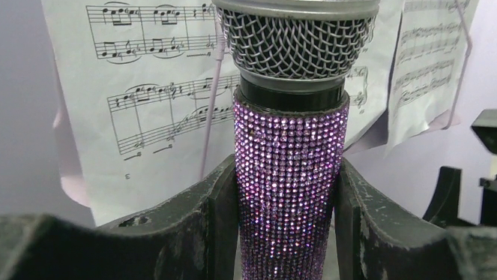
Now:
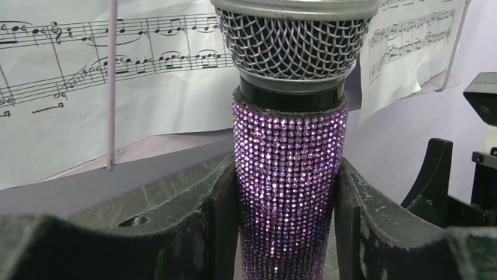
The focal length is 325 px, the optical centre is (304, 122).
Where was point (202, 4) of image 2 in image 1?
hidden
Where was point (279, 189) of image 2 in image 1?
moved
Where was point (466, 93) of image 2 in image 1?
[473, 127]
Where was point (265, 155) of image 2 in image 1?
moved
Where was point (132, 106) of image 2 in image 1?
[215, 145]
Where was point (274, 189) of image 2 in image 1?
moved
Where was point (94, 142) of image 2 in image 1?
[188, 175]
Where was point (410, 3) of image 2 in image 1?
[419, 56]
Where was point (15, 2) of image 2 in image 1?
[151, 70]
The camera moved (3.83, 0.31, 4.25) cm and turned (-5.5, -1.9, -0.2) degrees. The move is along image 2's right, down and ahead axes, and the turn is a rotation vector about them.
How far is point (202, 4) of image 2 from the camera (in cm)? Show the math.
In image 1: hidden, so can't triangulate
Depth ≈ 16.9 cm
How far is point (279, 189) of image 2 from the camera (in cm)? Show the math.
In image 1: it moved, so can't triangulate
Depth ≈ 10.9 cm
